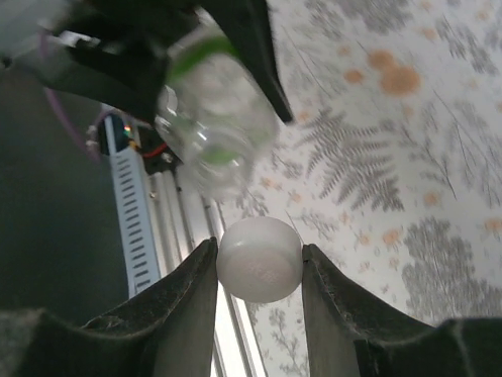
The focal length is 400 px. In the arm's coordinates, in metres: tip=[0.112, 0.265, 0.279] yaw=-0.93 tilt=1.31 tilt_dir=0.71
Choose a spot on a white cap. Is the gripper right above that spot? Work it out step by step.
White cap: at (261, 259)
Spot straight below the gripper: (260, 251)
Gap right in the image ≈ 0.002 m
Gap up in the image ≈ -0.007 m
Image right, in the arm's axes = (cos(yaw), sin(yaw)) = (cos(-0.93), sin(-0.93)) = (0.598, -0.802)
Image up, in the arm's axes = (-sin(yaw), cos(yaw)) = (0.802, 0.598)
Move = gap right * image right + gap up * image up = 0.002 * (0.598, -0.802) + (-0.007) * (0.802, 0.598) = (-0.004, -0.006) m
New position = tip + move = (0.112, 0.265) + (-0.004, -0.006) = (0.108, 0.259) m
Distance to move = sqrt((-0.004)^2 + (-0.006)^2) = 0.007 m
Lined up (within 0.02 m)? 0.007 < 0.02, so yes
